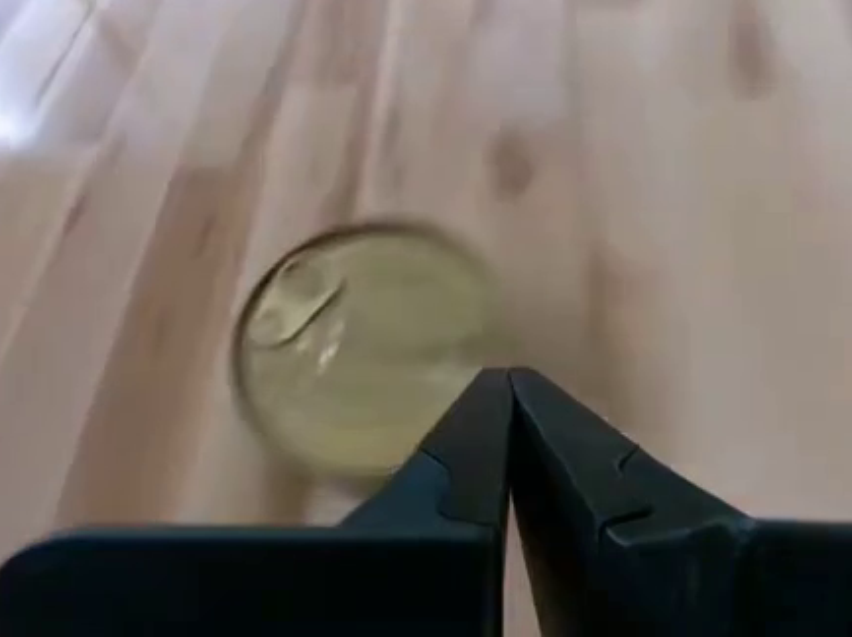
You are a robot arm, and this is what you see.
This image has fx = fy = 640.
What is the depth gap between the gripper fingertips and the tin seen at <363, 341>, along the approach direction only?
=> 115 mm
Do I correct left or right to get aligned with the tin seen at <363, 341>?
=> left
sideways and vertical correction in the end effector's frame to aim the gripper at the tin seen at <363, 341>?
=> left by 44 mm, down by 42 mm
